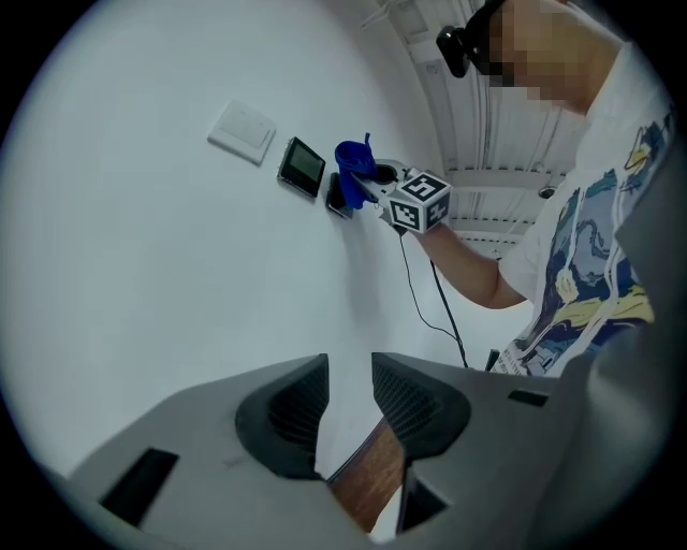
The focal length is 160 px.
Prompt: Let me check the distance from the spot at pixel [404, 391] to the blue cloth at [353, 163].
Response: ~0.323 metres

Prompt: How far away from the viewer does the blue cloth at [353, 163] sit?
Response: ~0.260 metres

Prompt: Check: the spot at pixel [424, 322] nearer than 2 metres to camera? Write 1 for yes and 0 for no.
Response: 1

